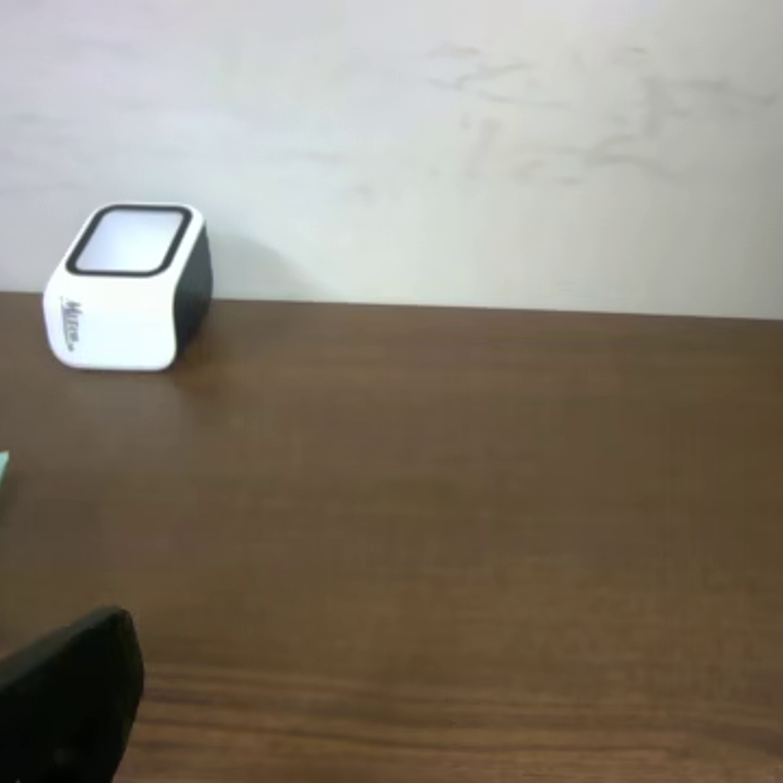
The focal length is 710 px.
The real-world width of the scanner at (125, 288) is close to 0.12 meters.
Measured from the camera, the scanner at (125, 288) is 0.49 meters away.
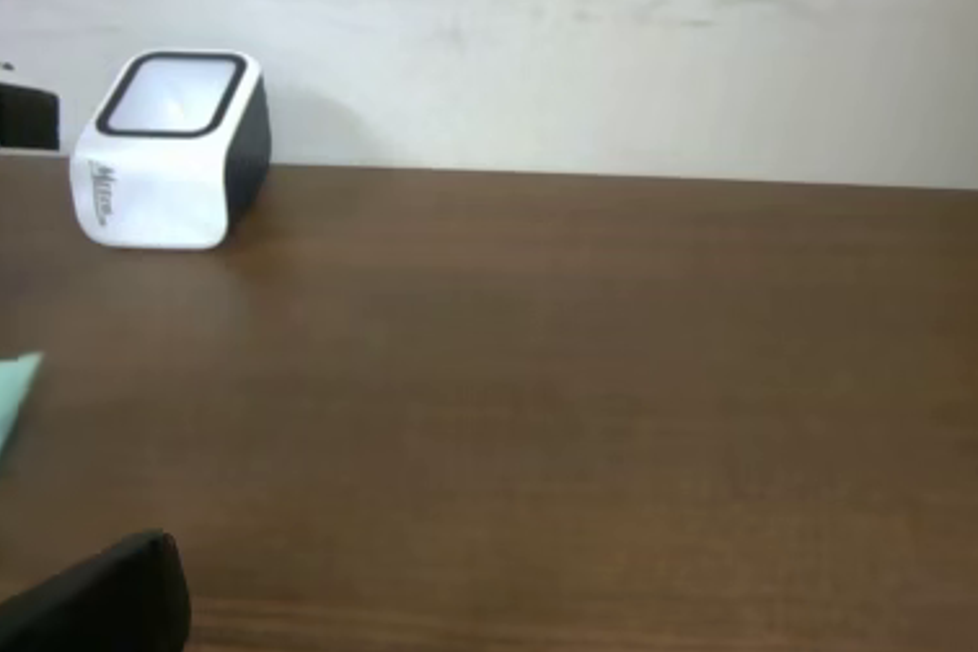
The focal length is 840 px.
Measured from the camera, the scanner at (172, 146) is 0.49 meters away.
